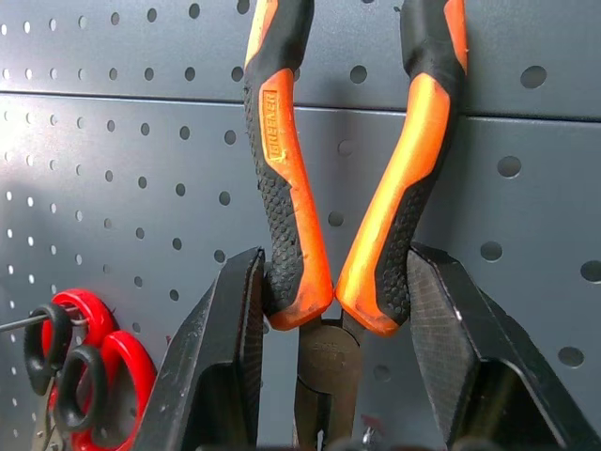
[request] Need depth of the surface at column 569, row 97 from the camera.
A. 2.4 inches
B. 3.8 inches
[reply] B. 3.8 inches
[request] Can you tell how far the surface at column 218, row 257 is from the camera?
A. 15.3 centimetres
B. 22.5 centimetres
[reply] A. 15.3 centimetres
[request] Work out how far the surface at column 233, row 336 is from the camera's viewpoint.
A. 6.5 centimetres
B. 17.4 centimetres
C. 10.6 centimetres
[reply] A. 6.5 centimetres
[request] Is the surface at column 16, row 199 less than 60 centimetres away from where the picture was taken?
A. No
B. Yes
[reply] B. Yes
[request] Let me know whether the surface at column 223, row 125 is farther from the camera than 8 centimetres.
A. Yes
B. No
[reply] A. Yes
